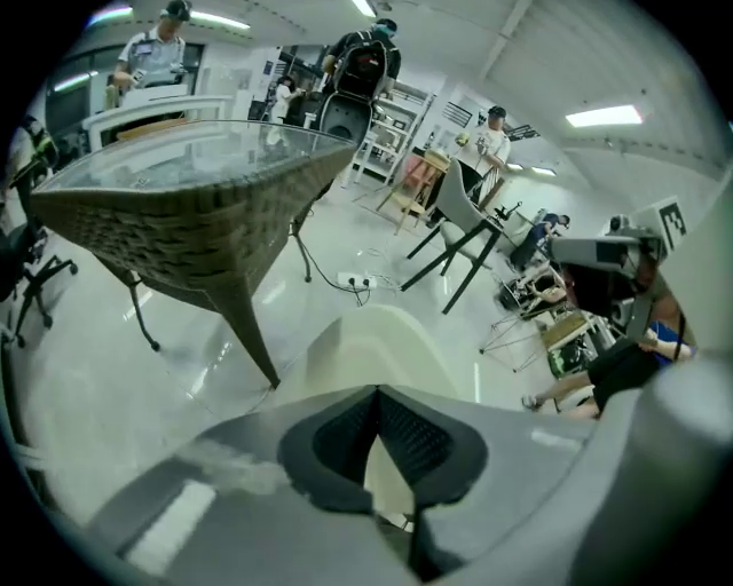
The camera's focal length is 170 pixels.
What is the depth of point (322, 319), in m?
0.754
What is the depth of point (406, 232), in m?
1.705
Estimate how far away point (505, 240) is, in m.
3.290
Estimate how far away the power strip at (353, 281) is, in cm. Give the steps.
Real size ≈ 23.0 cm
Edges: (336, 279), (377, 284)
Size in pixels = √((377 - 336)² + (284 - 279)²) = 41 px
Depth = focal length × real size / size in pixels = 170 × 23.0 / 41 = 95.4 cm
